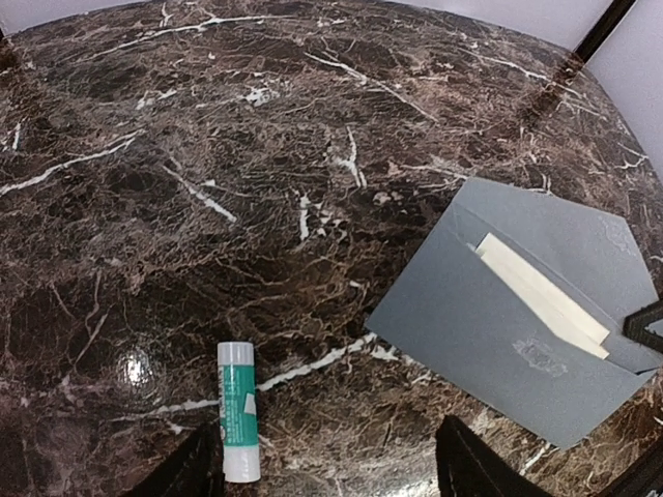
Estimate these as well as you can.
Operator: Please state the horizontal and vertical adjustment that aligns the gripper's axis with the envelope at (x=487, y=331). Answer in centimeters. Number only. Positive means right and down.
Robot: (11.5, 6.1)
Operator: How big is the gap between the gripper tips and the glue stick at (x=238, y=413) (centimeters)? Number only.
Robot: 12.2
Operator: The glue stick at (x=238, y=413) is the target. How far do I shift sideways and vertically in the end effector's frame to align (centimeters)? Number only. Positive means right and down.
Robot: (-5.3, 8.1)
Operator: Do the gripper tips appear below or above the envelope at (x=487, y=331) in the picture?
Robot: below
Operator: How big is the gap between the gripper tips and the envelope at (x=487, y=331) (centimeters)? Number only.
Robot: 18.1
